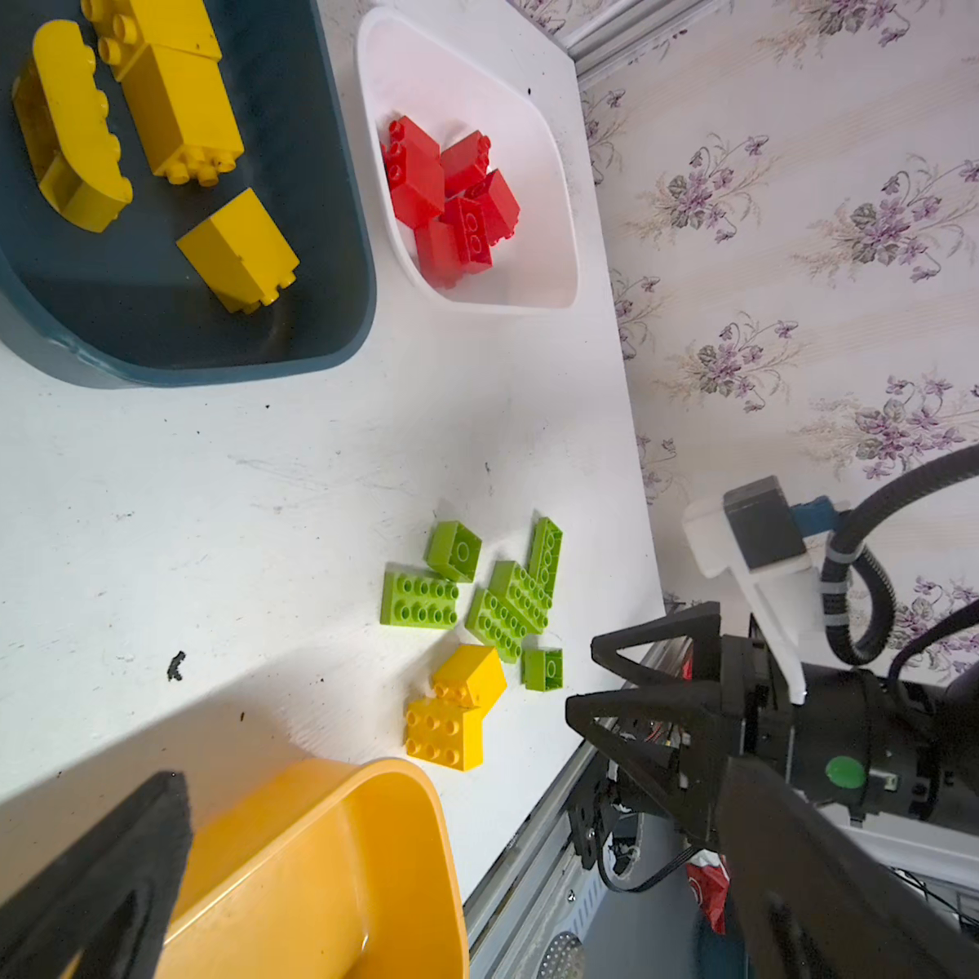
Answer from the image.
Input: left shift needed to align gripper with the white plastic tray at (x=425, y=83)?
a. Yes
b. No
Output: a.
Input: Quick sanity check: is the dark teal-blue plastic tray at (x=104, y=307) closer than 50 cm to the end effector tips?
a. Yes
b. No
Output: a.
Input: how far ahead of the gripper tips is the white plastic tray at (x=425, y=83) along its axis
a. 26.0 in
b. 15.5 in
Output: b.
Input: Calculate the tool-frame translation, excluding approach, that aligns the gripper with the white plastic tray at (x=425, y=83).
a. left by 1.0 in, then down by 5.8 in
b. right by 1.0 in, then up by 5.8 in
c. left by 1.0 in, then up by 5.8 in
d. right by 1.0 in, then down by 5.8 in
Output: c.
